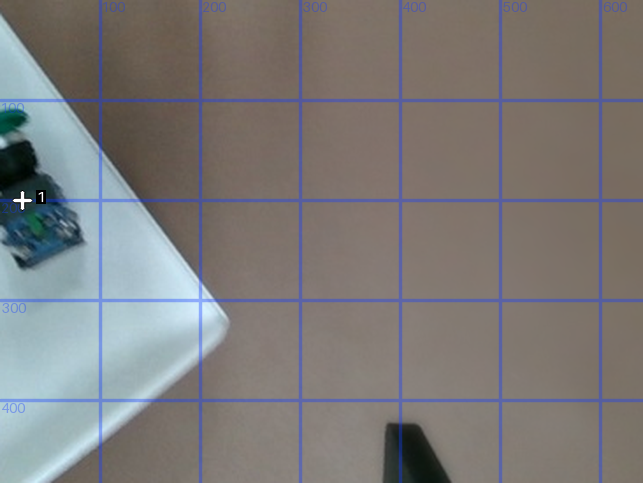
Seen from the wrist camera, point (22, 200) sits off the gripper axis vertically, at 3 centimeters up.
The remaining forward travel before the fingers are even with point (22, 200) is 18 centimeters.
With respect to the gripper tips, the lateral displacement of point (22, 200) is 9 centimeters left.
